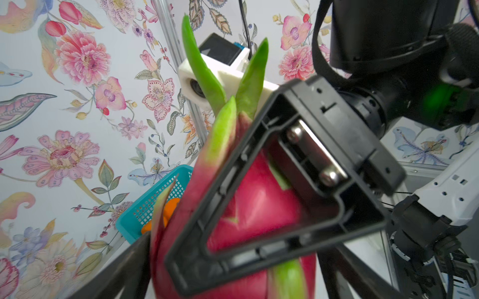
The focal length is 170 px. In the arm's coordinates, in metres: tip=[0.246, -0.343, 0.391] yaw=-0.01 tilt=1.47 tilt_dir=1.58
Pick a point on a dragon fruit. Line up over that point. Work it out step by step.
Dragon fruit: at (265, 207)
Where the gripper would land: (235, 242)
Gap right in the picture ≈ 0.019 m
Gap up in the picture ≈ -0.004 m
Picture right, in the arm's axes = (cos(yaw), sin(yaw)) = (cos(-0.01), sin(-0.01)) = (1.000, -0.010)
Picture up, in the arm's axes = (-sin(yaw), cos(yaw)) = (0.010, 1.000)
Move = gap right · picture right + gap up · picture up = 0.019 · (1.000, -0.010) + (-0.004) · (0.010, 1.000) = (0.019, -0.004) m
Goal = tip + move = (0.246, -0.343) + (0.019, -0.004) = (0.265, -0.347) m
Distance to move = √(0.019² + (-0.004)²) = 0.019 m
Lined up already (within 0.02 m)? 0.019 < 0.02, so yes
